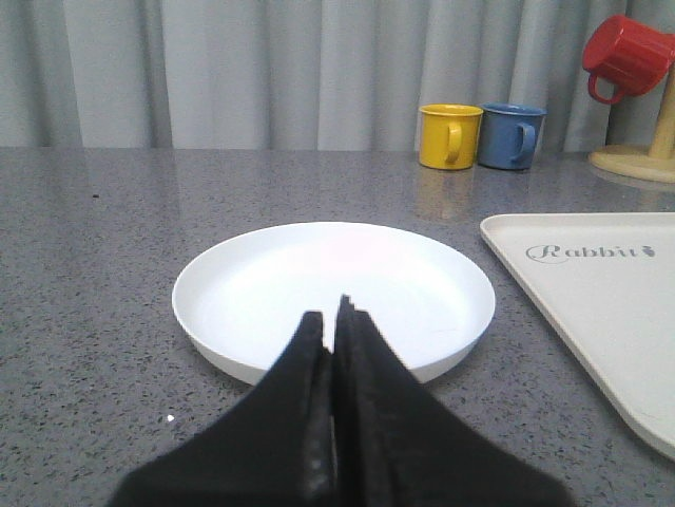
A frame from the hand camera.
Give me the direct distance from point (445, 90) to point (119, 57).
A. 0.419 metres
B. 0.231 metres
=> A.
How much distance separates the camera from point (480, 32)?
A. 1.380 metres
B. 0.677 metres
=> B.
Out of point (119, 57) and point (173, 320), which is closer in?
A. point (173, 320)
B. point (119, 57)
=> A.
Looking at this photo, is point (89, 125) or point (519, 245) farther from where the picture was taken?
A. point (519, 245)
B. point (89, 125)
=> B.
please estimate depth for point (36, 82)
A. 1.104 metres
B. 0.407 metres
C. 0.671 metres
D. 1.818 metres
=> C.
